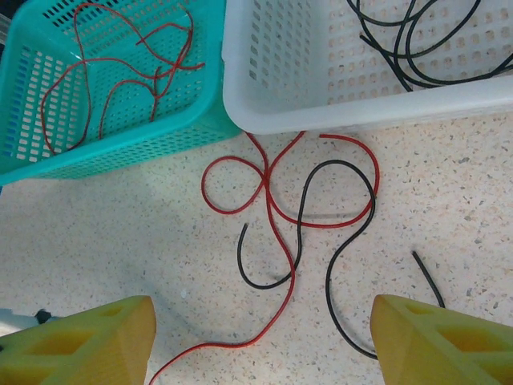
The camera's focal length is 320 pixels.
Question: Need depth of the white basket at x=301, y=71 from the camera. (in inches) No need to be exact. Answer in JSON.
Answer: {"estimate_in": 11}

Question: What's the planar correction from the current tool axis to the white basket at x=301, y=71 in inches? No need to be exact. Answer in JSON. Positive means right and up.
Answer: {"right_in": 1, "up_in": 2}

